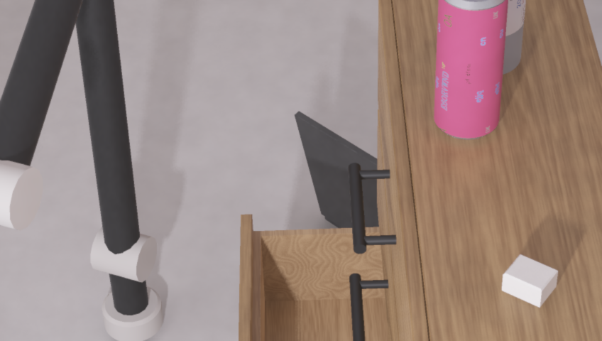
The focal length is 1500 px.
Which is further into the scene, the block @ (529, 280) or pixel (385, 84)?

pixel (385, 84)

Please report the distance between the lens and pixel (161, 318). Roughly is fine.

1.8 metres

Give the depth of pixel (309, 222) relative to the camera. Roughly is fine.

1.9 metres

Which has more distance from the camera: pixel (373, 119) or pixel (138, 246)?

pixel (373, 119)

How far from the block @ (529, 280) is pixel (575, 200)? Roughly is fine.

0.1 metres

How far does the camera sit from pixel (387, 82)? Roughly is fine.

1.3 metres

